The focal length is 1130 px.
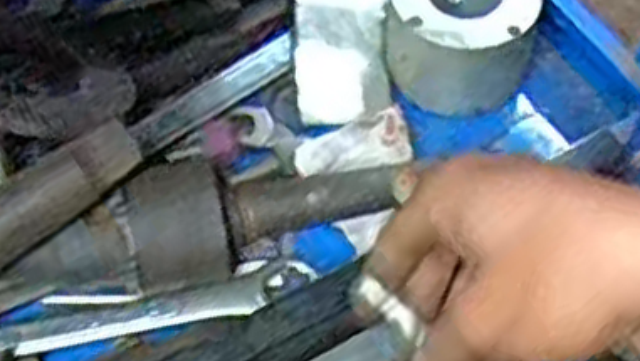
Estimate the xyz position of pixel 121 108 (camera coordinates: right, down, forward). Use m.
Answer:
(-0.094, -0.034, 0.542)

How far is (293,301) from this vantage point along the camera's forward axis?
454mm

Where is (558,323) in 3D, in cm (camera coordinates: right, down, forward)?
(7.6, 4.5, 35.3)

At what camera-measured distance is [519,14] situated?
21.54 inches

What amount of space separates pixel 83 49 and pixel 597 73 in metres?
0.255

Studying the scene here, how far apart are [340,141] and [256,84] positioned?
0.054 metres

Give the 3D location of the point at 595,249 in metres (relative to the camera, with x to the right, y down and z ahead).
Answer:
(0.086, 0.021, 0.347)

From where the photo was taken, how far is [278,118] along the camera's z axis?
0.570 meters

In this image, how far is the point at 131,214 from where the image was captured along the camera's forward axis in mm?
474

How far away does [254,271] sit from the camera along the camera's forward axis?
517 mm

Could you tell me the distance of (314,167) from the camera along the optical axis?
1.783 ft

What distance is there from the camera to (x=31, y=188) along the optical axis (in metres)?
0.461

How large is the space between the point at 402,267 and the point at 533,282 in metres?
0.080

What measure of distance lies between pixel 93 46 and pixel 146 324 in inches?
5.57

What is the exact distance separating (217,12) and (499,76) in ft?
0.476

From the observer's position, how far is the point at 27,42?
53.4 cm

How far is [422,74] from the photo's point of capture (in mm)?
570
